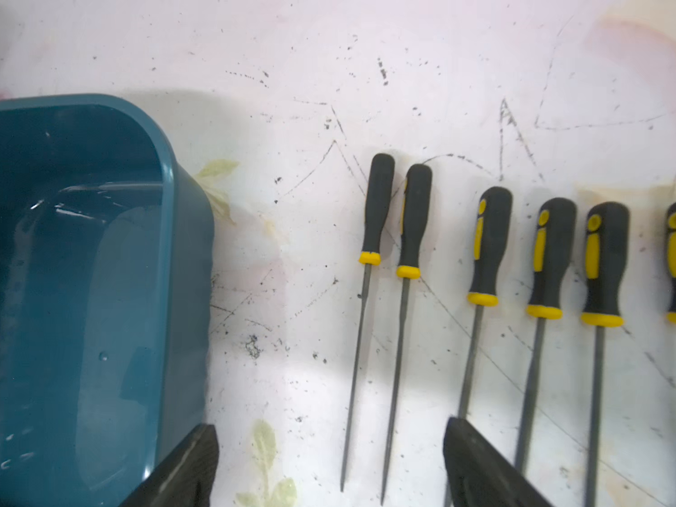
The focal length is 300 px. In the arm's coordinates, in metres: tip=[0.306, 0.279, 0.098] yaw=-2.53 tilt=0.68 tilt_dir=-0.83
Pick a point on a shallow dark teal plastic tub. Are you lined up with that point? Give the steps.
Shallow dark teal plastic tub: at (57, 215)
Spot straight below the gripper: (344, 390)
Gap right in the image ~ -0.196 m
Gap up in the image ~ 0.103 m
Image right, in the arm's axes = (cos(yaw), sin(yaw)) = (cos(-2.53), sin(-2.53)) = (-0.819, -0.574)
Image up, in the arm's axes = (-sin(yaw), cos(yaw)) = (0.574, -0.819)
Move = gap right * image right + gap up * image up = -0.196 * (-0.819, -0.574) + 0.103 * (0.574, -0.819) = (0.220, 0.028) m
New position = tip + move = (0.306, 0.279) + (0.220, 0.028) = (0.526, 0.307) m
Distance to move = sqrt(0.220**2 + 0.028**2) = 0.222 m
Lined up (within 0.02 m)? 0.222 >= 0.02, so no
